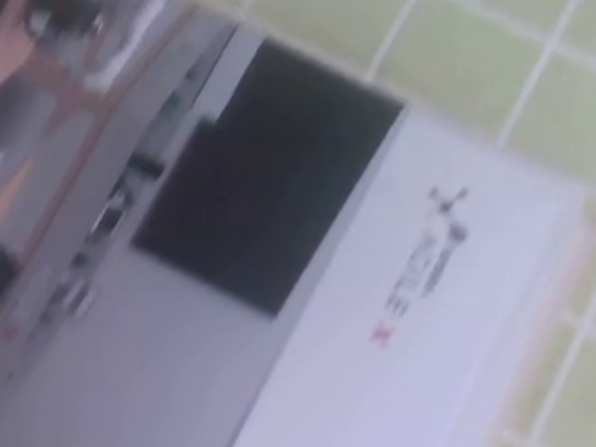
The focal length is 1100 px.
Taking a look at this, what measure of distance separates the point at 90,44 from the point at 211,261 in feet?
0.266

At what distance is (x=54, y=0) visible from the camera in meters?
0.353

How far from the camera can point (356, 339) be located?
32.0 centimetres

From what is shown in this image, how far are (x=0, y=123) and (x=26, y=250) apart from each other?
1.64 inches

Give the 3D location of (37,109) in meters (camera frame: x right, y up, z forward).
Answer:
(-0.080, 0.035, 0.343)

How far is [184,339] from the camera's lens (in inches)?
12.67

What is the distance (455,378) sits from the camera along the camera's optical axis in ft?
1.039

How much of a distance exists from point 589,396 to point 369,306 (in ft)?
0.230

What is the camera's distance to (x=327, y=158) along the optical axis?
0.335m

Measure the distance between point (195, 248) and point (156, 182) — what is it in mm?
24

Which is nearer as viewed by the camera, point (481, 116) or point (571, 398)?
point (571, 398)

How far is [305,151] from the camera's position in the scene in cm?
33.6

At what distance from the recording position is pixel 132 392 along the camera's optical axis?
31.9 cm

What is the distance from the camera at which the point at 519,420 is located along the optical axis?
0.325 m

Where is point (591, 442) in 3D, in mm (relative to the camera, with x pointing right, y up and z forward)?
(85, -63, 324)

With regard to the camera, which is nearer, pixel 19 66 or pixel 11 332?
pixel 11 332

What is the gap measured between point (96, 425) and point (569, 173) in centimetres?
16.1

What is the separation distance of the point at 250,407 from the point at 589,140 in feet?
0.445

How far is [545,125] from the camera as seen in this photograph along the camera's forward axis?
350 millimetres

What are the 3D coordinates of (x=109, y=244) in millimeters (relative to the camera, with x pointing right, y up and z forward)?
(-56, -6, 330)
